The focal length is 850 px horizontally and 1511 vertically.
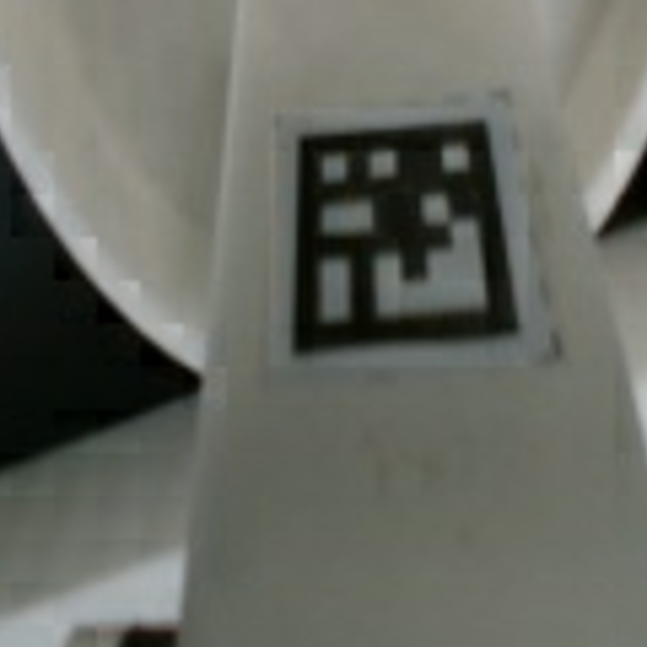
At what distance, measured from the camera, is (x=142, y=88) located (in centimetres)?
13.2

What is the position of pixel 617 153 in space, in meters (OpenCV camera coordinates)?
(0.040, -0.013, 0.115)

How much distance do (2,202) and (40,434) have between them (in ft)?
0.085

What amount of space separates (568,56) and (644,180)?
24 mm

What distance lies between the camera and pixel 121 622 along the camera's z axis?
13.5 centimetres

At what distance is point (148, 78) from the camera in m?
0.132

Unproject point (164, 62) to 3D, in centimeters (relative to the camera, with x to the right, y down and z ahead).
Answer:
(-2.5, -2.3, 13.2)

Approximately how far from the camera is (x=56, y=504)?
151 mm

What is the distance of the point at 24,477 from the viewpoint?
15.9cm

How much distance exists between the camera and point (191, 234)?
0.135 m

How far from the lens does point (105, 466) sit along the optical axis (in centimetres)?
15.2

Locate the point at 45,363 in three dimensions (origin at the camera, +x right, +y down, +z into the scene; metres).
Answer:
(-0.050, 0.004, 0.159)

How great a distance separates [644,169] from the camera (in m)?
0.140

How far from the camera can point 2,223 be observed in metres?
0.153

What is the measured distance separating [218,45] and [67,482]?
53mm
